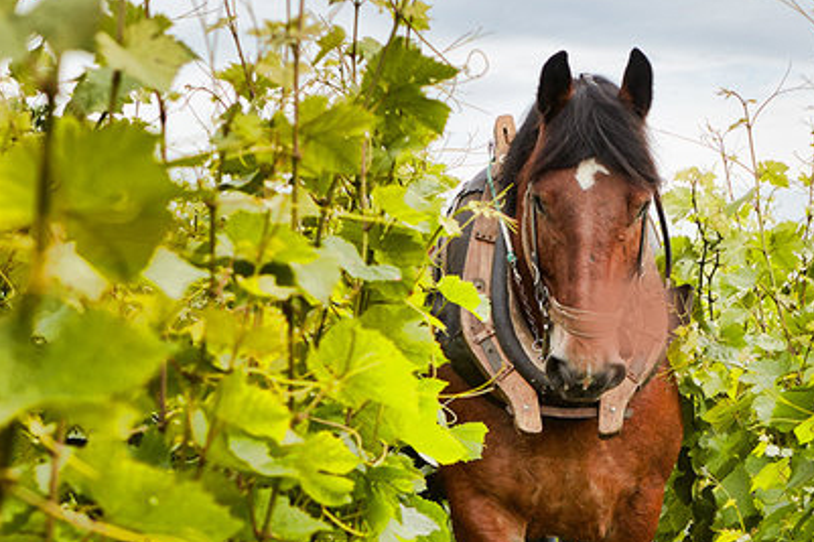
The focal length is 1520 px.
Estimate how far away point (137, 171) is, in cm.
140.0
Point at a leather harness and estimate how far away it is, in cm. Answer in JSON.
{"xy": [516, 319], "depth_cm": 343.8}
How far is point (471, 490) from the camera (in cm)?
348.0
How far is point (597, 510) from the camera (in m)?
3.66
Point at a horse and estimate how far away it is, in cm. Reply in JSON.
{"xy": [577, 433], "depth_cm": 355.8}
